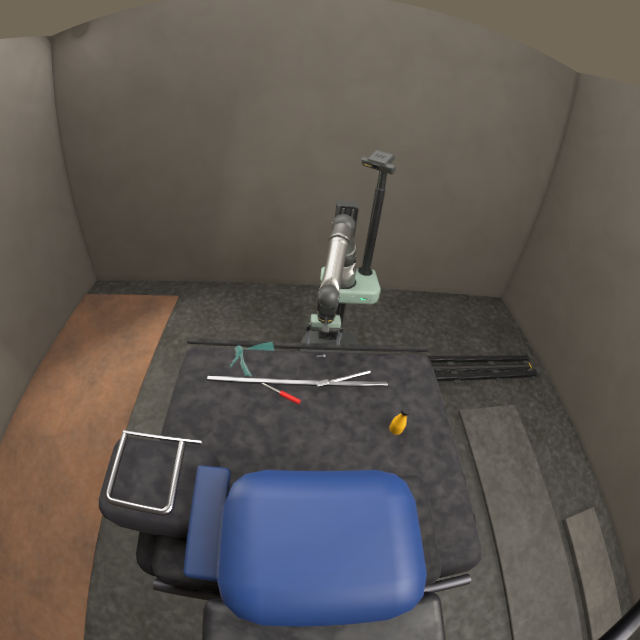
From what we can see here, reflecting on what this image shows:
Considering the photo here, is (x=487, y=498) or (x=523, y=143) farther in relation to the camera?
(x=523, y=143)

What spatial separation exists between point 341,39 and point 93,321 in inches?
122.70

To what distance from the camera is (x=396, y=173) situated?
7.910 feet

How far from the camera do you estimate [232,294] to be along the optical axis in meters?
2.94

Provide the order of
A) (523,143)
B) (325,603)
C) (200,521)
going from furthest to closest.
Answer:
(523,143)
(200,521)
(325,603)

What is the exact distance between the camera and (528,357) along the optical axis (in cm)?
254.7

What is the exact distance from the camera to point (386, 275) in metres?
3.10

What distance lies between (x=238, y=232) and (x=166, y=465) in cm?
231.6

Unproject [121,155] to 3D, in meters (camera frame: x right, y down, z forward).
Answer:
(-1.681, -1.393, 2.134)

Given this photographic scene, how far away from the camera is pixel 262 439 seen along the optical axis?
3.351 feet

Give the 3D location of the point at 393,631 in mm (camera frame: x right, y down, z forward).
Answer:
(145, 614, 415)

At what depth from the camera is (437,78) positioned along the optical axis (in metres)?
1.86

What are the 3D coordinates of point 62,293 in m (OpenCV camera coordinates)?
(-2.414, -0.248, 2.358)

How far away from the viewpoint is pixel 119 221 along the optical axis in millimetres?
2543

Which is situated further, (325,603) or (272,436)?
(272,436)

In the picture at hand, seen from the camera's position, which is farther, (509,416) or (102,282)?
(102,282)

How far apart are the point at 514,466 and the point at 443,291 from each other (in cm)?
196.6

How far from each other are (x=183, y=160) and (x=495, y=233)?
291.0 cm

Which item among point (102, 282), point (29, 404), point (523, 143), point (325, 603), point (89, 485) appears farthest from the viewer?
point (102, 282)

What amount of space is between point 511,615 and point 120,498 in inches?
78.78

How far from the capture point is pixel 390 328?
2766mm

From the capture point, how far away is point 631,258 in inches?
59.77

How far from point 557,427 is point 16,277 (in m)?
4.46
